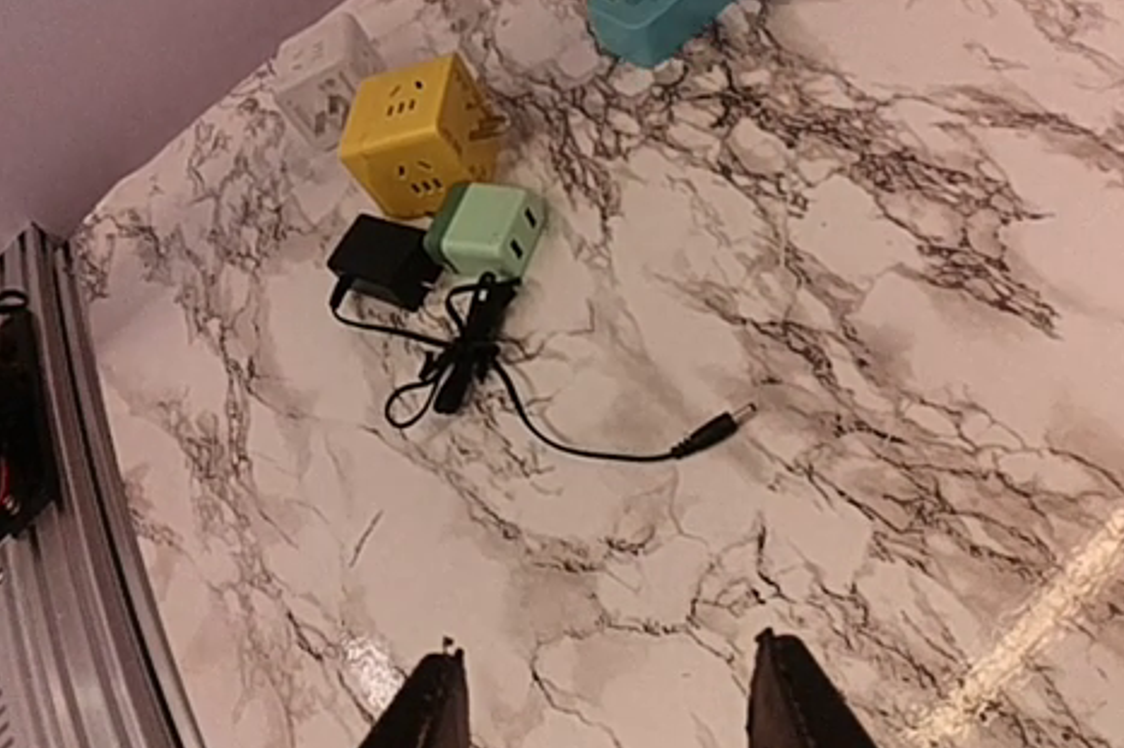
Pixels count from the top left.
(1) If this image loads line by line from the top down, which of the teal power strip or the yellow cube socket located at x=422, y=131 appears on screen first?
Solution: the teal power strip
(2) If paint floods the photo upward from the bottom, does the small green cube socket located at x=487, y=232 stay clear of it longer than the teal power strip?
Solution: no
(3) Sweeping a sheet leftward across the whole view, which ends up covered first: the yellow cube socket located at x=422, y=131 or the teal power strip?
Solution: the teal power strip
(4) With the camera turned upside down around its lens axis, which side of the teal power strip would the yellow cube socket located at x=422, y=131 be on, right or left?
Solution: right
